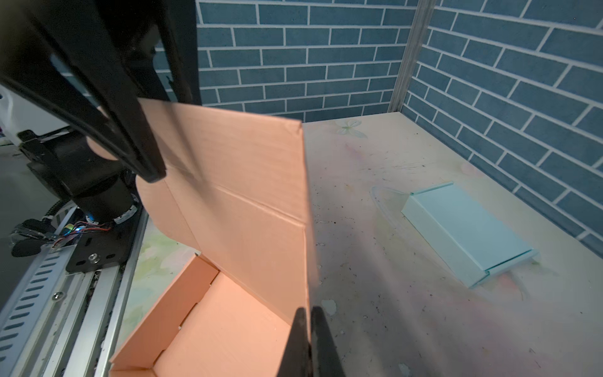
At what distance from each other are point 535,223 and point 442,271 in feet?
0.805

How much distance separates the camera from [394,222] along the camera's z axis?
38.6 cm

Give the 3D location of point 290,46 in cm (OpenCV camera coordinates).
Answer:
(-4.3, -37.4, 56.4)

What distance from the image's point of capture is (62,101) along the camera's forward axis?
88 mm

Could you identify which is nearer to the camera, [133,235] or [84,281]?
[84,281]

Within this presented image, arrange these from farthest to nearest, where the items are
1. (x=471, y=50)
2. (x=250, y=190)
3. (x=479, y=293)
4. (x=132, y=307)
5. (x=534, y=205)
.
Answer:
(x=471, y=50) > (x=534, y=205) > (x=479, y=293) > (x=132, y=307) > (x=250, y=190)

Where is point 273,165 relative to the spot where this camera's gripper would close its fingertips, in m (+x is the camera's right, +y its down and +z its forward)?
(-0.011, -0.061, -0.017)

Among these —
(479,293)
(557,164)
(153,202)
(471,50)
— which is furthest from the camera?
(471,50)

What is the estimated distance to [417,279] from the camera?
0.313 m

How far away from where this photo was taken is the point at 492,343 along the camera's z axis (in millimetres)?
260

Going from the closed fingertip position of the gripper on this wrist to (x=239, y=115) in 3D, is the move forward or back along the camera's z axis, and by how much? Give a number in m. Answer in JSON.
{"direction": "back", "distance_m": 0.019}

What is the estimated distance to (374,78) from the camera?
0.698m

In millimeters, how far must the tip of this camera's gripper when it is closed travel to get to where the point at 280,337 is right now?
126

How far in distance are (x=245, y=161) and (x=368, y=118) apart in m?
0.672

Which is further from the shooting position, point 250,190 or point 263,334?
point 263,334

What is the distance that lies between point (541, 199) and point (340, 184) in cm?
41.7

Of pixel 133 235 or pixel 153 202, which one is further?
pixel 133 235

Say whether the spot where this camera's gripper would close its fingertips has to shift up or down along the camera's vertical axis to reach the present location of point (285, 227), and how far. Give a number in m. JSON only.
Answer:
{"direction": "up", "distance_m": 0.038}

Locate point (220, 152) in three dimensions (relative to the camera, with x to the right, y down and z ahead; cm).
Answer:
(-3.8, -1.8, 9.2)

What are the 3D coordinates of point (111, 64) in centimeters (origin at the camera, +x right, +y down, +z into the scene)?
(-7.0, -4.5, 7.7)

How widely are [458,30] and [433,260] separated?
1.844ft

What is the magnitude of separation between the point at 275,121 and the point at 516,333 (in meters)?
0.387

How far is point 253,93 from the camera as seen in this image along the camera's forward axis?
1.992 ft

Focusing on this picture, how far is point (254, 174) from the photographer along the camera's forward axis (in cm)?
8.6

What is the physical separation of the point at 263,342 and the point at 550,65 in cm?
64.2

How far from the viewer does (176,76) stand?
10.4cm

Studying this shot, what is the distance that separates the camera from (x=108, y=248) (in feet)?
1.031
